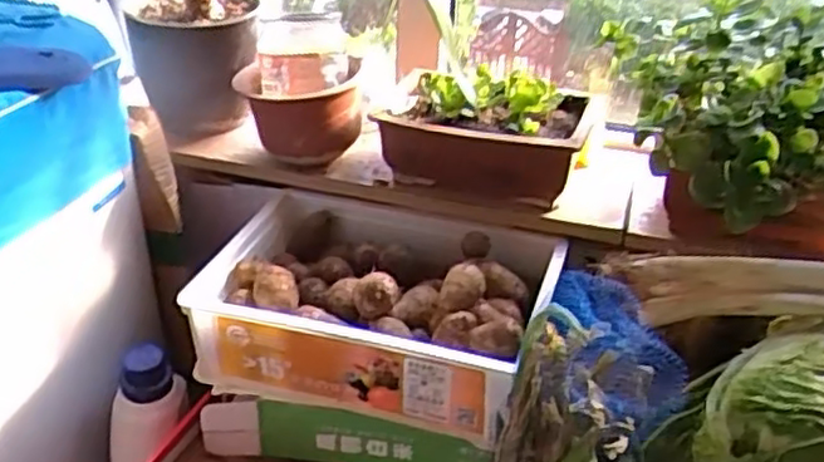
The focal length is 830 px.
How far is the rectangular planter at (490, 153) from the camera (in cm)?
103.8
